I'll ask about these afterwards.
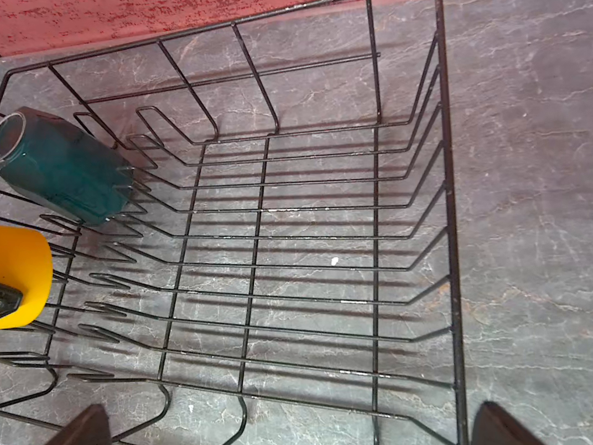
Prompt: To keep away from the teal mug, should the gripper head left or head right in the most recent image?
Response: right

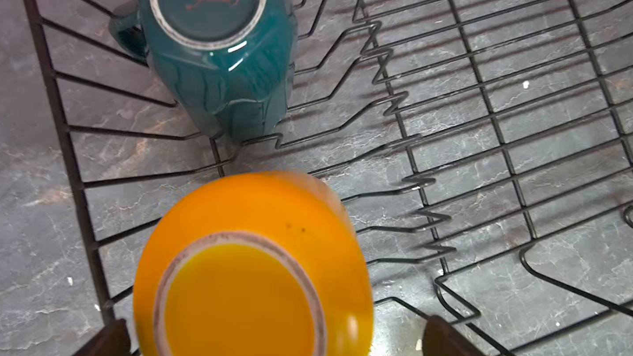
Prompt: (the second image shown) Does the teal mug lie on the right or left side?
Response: left

